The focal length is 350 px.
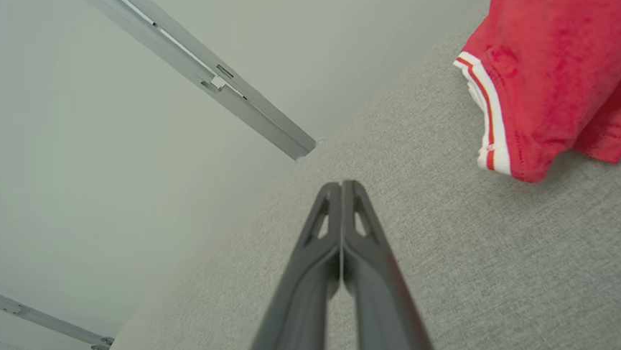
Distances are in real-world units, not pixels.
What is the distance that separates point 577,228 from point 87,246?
1.17 meters

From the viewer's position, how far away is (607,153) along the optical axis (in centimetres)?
15.9

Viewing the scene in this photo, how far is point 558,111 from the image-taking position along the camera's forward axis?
0.15 m

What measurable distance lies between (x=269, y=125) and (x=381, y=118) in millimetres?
452

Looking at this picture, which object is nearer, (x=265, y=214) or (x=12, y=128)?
(x=265, y=214)

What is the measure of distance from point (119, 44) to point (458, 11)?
0.65 meters

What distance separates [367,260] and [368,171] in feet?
0.85

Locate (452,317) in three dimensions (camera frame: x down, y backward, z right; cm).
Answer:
(7.7, -18.9, 7.7)

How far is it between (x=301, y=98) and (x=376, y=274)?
70.4cm

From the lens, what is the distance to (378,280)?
6.9 centimetres

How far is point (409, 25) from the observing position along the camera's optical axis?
0.65 metres

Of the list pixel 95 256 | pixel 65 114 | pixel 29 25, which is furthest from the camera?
pixel 95 256

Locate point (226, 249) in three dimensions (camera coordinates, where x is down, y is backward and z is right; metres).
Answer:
(0.100, -0.491, -0.113)

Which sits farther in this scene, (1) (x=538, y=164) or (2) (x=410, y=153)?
(2) (x=410, y=153)

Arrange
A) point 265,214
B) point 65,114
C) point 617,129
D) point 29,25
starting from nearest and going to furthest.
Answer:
point 617,129
point 265,214
point 29,25
point 65,114

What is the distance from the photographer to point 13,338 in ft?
3.27

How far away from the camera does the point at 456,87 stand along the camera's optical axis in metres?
0.30

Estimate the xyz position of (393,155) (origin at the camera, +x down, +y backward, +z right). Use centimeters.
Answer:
(-1.7, -31.1, 7.4)

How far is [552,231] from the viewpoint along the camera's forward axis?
0.17 m

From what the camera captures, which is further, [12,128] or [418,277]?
[12,128]

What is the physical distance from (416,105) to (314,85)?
42.2 cm

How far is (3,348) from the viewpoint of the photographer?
892 millimetres

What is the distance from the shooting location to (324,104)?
2.478 feet
